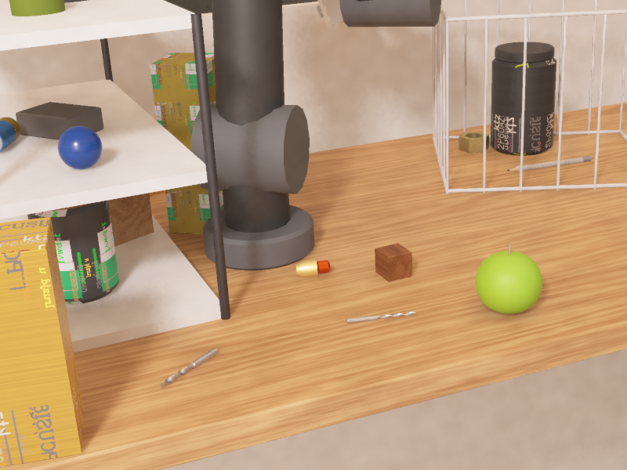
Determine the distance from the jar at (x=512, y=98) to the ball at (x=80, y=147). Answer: About 67.5 centimetres.
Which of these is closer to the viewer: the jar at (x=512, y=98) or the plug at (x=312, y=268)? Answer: The plug.
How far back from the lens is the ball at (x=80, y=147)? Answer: About 83.5 centimetres.
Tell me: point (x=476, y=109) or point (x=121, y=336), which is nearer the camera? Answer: Point (x=121, y=336).
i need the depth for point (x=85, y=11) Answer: About 83.9 centimetres.
